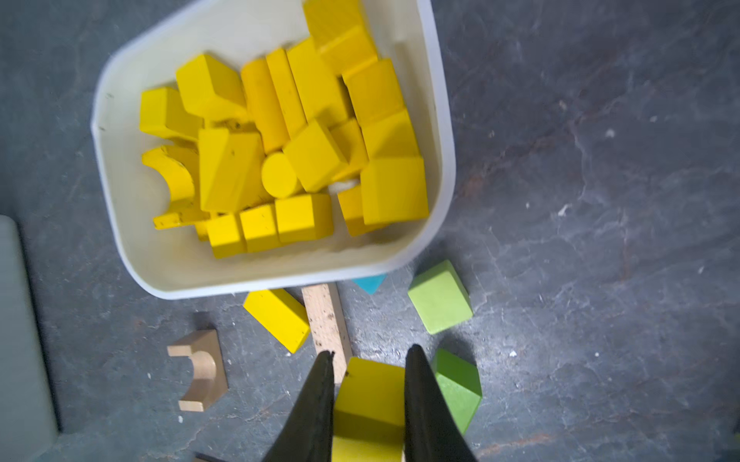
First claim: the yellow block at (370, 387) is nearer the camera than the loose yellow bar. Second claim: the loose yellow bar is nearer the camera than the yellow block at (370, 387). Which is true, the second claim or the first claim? the first claim
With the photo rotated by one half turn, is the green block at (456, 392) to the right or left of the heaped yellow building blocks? left
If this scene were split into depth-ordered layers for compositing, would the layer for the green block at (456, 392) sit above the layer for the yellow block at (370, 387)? no
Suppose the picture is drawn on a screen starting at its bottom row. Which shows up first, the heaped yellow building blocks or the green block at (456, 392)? the green block
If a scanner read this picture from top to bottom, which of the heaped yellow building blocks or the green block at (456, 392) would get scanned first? the heaped yellow building blocks
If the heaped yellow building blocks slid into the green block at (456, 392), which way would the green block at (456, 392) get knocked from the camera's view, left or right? right
